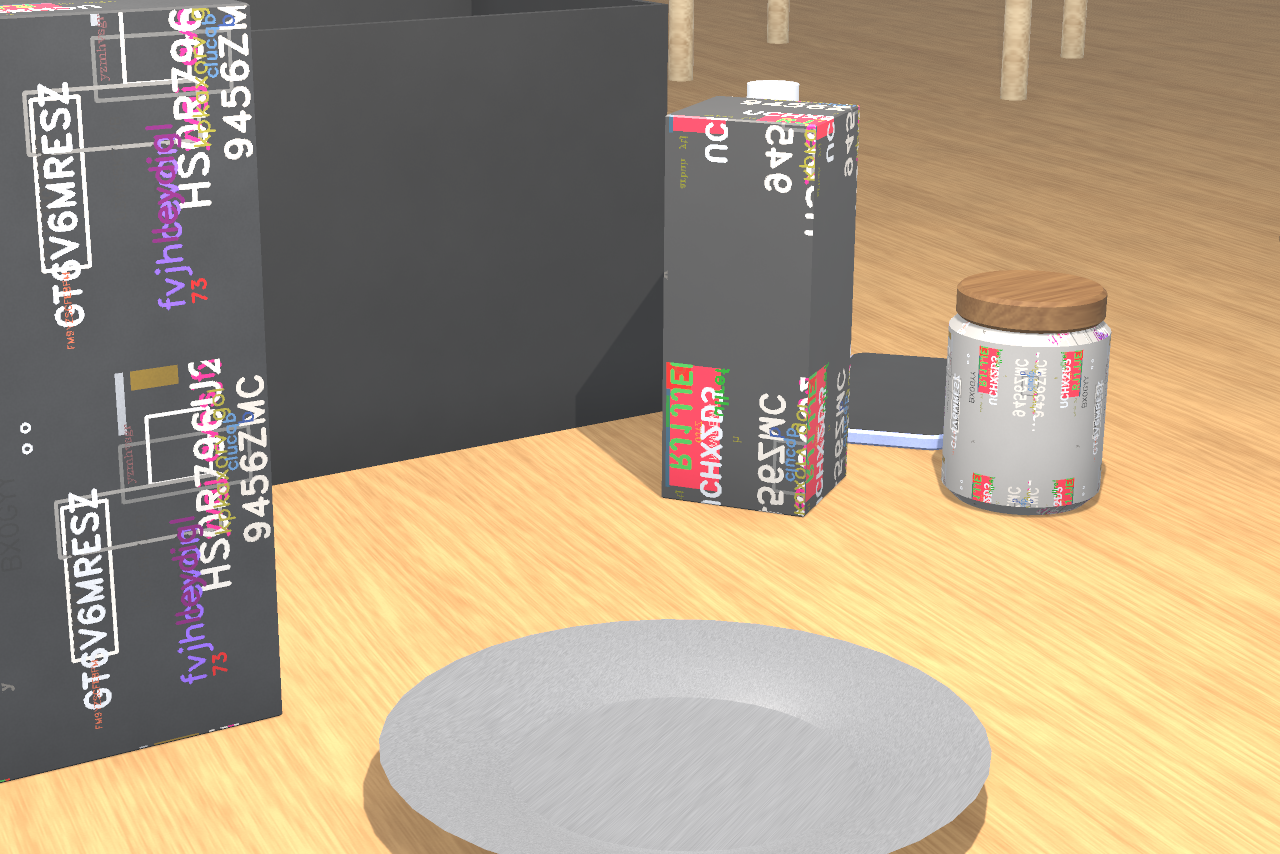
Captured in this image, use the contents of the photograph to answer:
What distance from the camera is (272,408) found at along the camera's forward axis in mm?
1041

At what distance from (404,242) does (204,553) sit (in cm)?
33.0

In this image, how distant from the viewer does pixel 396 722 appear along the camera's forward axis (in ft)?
2.464

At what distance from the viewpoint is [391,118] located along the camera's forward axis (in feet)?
3.408

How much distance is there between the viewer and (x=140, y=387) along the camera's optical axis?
73.2 cm

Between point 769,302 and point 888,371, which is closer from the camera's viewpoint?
point 769,302

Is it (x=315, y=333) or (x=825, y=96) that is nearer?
(x=315, y=333)

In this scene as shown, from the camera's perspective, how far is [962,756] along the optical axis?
732 mm

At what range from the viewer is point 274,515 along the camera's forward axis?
1.009 meters

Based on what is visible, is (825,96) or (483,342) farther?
(825,96)

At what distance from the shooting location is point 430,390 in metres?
1.089

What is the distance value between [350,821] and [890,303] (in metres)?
0.780

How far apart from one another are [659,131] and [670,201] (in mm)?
147

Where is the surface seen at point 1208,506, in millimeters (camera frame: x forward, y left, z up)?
(1030, -273, -38)

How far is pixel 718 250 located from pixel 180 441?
1.066 ft

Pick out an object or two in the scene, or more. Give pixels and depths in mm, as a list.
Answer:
- phone (897,401): 1169 mm
- plate (684,743): 766 mm

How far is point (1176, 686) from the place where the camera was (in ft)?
2.712

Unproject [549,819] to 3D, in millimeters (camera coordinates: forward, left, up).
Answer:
(710, 30, -130)
